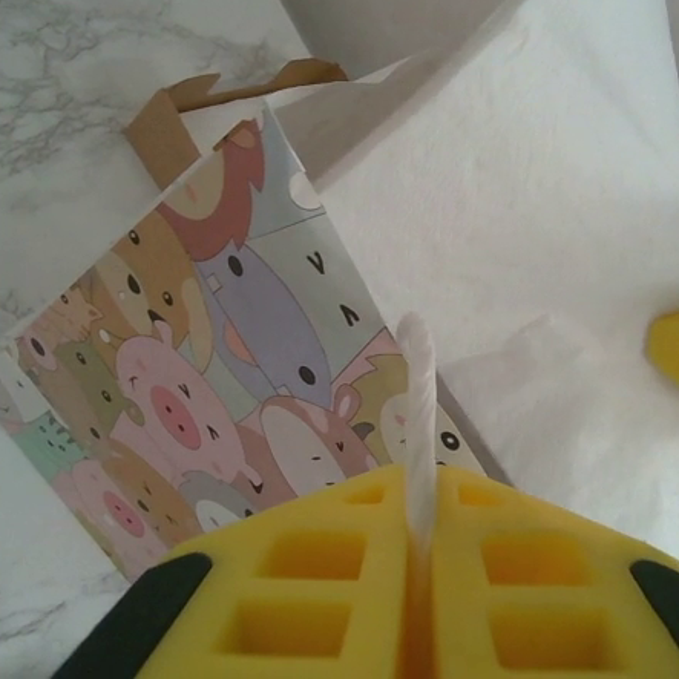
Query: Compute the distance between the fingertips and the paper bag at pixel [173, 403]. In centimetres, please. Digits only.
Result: 14
